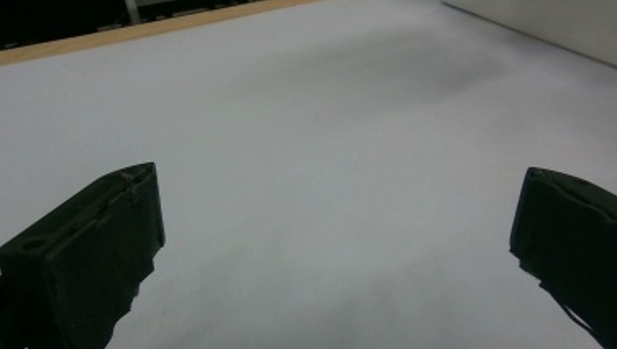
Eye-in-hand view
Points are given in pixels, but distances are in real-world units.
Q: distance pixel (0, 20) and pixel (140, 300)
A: Approx. 199.5 centimeters.
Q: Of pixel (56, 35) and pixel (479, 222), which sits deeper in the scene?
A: Pixel (56, 35).
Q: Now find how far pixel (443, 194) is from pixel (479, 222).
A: Approx. 2.6 centimeters.
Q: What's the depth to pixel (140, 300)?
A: Approx. 16.3 centimeters.
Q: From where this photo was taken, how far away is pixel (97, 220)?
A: Approx. 6.6 centimeters.
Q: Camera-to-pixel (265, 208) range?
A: Approx. 20.5 centimeters.
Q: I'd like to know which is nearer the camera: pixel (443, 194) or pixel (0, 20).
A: Pixel (443, 194).
